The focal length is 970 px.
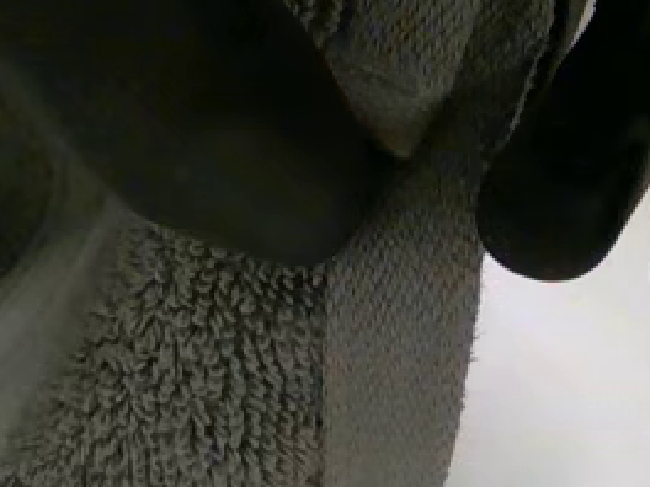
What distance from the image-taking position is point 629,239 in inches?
18.40

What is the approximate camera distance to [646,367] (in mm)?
383

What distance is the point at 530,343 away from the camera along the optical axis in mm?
358

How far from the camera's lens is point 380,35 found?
10.6 cm

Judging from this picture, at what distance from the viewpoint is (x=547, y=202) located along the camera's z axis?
4.31 inches

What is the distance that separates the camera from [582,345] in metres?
0.373

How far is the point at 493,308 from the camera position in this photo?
14.34 inches

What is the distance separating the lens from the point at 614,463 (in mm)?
326

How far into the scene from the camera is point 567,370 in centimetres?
35.7
